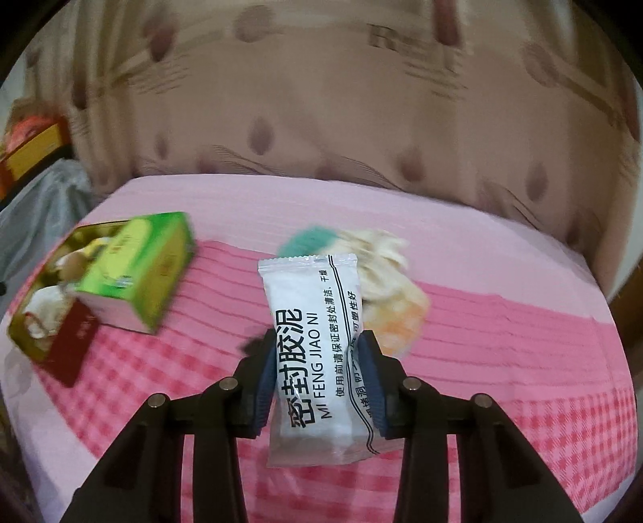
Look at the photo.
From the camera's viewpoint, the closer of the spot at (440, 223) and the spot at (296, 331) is the spot at (296, 331).
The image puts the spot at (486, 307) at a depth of 23.5 centimeters.
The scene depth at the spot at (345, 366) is 10.1 centimeters.
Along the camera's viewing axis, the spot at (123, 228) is 22.4 centimeters out.
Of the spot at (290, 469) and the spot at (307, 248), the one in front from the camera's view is the spot at (290, 469).
